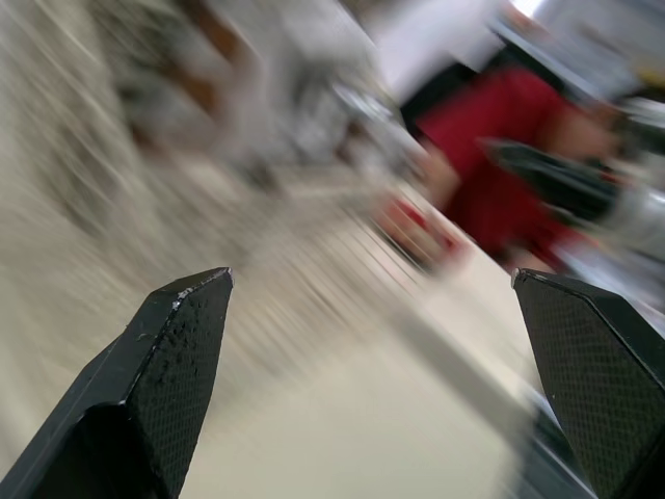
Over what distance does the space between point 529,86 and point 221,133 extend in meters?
0.872

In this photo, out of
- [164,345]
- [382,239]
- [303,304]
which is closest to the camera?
[164,345]

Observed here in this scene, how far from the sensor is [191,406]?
0.250ft

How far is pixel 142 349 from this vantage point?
0.063 meters

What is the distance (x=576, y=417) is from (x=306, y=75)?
0.234 m

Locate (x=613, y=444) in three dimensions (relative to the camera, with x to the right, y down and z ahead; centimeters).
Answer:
(4.6, 3.1, 6.6)

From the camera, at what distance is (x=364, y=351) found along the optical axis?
1.168 ft

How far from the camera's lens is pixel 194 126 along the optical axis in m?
0.225

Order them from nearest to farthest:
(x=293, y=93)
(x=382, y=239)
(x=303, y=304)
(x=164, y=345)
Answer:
(x=164, y=345) < (x=293, y=93) < (x=303, y=304) < (x=382, y=239)

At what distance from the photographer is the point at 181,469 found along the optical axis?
7.1 centimetres

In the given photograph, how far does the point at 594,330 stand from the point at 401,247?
0.477m

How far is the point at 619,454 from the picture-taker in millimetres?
64

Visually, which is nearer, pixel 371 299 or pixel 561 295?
pixel 561 295

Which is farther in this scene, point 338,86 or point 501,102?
point 501,102

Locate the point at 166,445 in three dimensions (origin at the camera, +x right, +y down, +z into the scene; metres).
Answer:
(-0.027, 0.032, 0.066)

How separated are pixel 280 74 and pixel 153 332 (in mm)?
213

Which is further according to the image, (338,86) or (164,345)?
(338,86)

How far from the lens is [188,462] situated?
75mm

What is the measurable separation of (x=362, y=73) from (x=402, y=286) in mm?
264

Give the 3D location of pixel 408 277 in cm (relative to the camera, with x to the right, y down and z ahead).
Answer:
(9.3, 3.1, 50.8)

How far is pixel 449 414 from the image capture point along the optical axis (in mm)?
360

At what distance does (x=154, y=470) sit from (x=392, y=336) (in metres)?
0.348

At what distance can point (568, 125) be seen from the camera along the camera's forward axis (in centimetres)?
85.8
